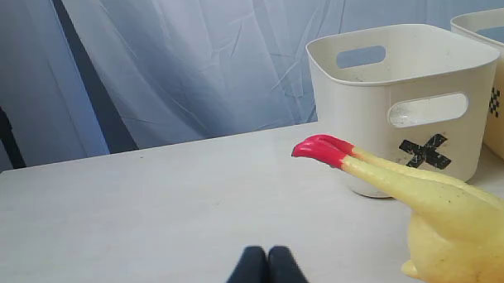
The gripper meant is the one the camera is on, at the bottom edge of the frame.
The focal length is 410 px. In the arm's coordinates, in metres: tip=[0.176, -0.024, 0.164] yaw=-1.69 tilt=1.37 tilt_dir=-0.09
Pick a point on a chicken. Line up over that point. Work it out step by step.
Chicken: pixel (468, 234)
Spot straight below the gripper: below the picture
Gap right in the picture ≈ 0.119 m
Gap up in the picture ≈ 0.117 m
Picture right, in the arm's axes = (cos(yaw), sin(yaw)) = (cos(-1.69), sin(-1.69)) = (-0.119, -0.993)
Picture up, in the arm's axes = (-sin(yaw), cos(yaw)) = (0.993, -0.119)
Move = gap right × picture right + gap up × picture up = 0.119 × (-0.119, -0.993) + 0.117 × (0.993, -0.119) = (0.102, -0.132) m
Target = tip + move = (0.176, -0.024) + (0.102, -0.132) = (0.278, -0.156) m
Length of the move = √(0.102² + (-0.132)²) = 0.167 m
Already lined up (within 0.02 m)? 0.167 ≥ 0.02, so no
